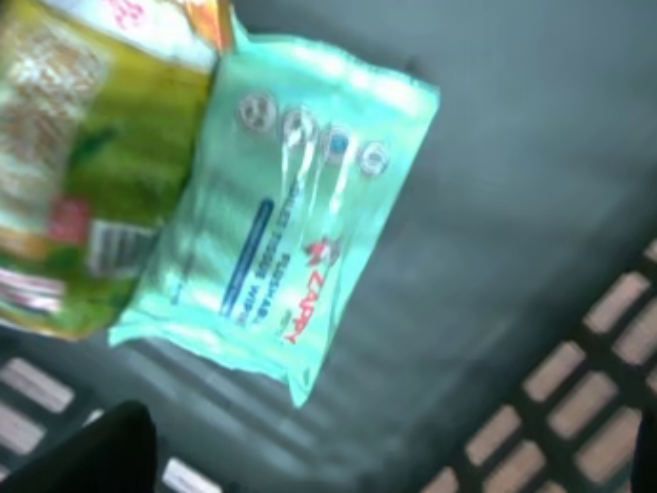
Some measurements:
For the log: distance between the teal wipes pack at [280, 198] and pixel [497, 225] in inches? That's roughly 4 inches.
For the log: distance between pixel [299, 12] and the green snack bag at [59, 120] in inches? That's roughly 4 inches.
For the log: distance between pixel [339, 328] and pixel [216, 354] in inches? That's roughly 2 inches.
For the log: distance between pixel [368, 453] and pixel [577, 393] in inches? That's roughly 4 inches.
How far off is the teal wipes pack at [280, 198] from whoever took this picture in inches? The teal wipes pack at [280, 198] sits about 9 inches away.
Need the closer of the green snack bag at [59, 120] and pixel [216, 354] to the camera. The green snack bag at [59, 120] is closer to the camera.
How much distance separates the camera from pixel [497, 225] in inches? It's 10 inches away.
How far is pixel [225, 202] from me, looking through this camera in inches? Its depth is about 9 inches.
